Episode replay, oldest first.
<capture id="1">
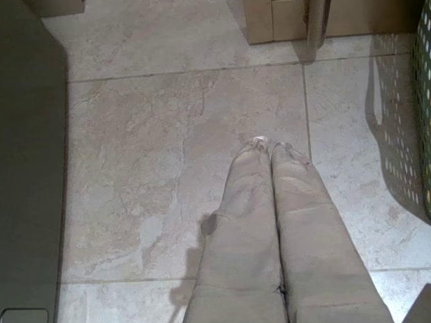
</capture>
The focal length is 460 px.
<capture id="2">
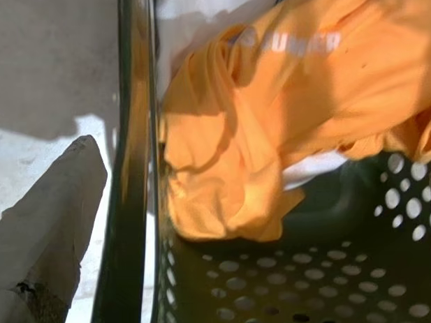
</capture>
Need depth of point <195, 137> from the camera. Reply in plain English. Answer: I'd say 31.9 cm.
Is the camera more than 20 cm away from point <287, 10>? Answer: yep
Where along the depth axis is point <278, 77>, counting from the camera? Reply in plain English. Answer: About 29.4 cm.
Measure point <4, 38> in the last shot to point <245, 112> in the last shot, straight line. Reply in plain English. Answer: Best guess: 24.7 cm.
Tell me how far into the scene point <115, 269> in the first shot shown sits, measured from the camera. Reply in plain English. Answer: Maybe 68.0 cm.
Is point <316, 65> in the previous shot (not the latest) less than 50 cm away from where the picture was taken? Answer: nope
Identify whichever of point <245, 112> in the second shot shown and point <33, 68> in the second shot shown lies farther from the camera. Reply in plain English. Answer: I think point <33, 68> in the second shot shown.
